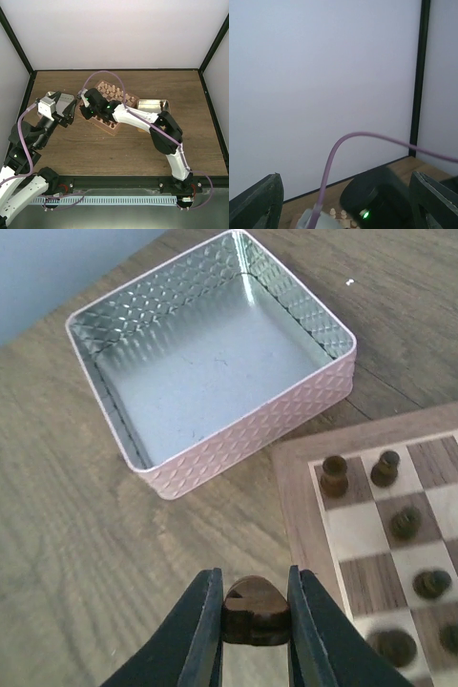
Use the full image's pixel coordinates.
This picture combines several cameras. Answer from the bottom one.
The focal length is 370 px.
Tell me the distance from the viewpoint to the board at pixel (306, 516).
I'd estimate 0.224 m.

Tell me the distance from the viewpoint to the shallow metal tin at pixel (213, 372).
I'd estimate 0.314 m.

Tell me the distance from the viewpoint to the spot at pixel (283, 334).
I'd estimate 0.316 m.

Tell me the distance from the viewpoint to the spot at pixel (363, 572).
I'd estimate 0.203 m.

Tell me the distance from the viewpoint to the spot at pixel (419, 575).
I'd estimate 0.192 m.

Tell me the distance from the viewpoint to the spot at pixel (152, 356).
I'd estimate 0.337 m.

